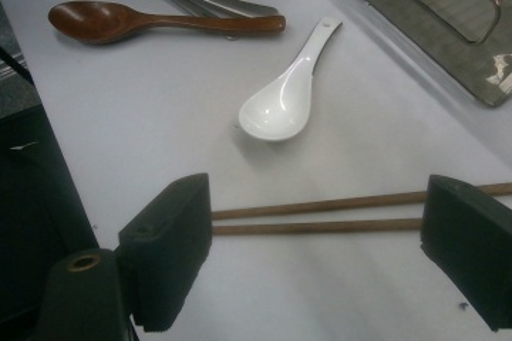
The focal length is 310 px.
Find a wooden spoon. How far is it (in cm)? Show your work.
Position in the image: (94, 22)
Opposite edges: (51, 22), (285, 22)
Size in pixels = 285 - 51 = 234 px
True size ≈ 18.0 cm
Distance = focal length × true size / size in pixels = 310 × 18.0 / 234 = 23.8 cm
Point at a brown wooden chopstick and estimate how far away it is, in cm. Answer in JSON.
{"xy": [509, 188], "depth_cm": 18.8}
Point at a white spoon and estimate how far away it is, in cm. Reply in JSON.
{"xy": [275, 111], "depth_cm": 20.1}
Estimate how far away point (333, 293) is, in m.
0.170
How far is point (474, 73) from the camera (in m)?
0.206
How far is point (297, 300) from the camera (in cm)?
16.8
